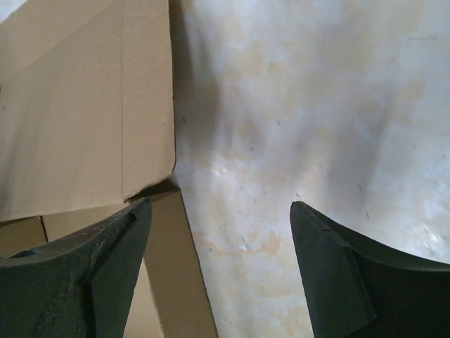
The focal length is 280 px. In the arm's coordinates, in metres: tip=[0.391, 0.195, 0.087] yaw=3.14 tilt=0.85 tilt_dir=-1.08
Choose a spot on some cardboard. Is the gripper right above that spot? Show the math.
Cardboard: at (86, 105)
Going straight down, the gripper lands at: (264, 185)
Error right in the image ≈ -0.150 m
Error up in the image ≈ 0.062 m
Image right, in the arm's axes = (cos(yaw), sin(yaw)) = (cos(3.14), sin(3.14)) = (-1.000, 0.002)
Image up, in the arm's axes = (-sin(yaw), cos(yaw)) = (-0.002, -1.000)
Move = error right × image right + error up × image up = -0.150 × (-1.000, 0.002) + 0.062 × (-0.002, -1.000) = (0.150, -0.062) m
Target = tip + move = (0.391, 0.195) + (0.150, -0.062) = (0.541, 0.133) m
Length of the move = √(0.150² + (-0.062)²) = 0.162 m
Lined up (within 0.02 m)? 0.162 ≥ 0.02, so no
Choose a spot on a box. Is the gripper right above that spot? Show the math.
Box: at (171, 304)
Going straight down, the gripper lands at: (264, 185)
Error right in the image ≈ -0.057 m
Error up in the image ≈ -0.093 m
Image right, in the arm's axes = (cos(yaw), sin(yaw)) = (cos(3.14), sin(3.14)) = (-1.000, 0.002)
Image up, in the arm's axes = (-sin(yaw), cos(yaw)) = (-0.002, -1.000)
Move = error right × image right + error up × image up = -0.057 × (-1.000, 0.002) + (-0.093) × (-0.002, -1.000) = (0.057, 0.093) m
Target = tip + move = (0.391, 0.195) + (0.057, 0.093) = (0.448, 0.288) m
Length of the move = √(0.057² + 0.093²) = 0.109 m
Lined up (within 0.02 m)? 0.109 ≥ 0.02, so no
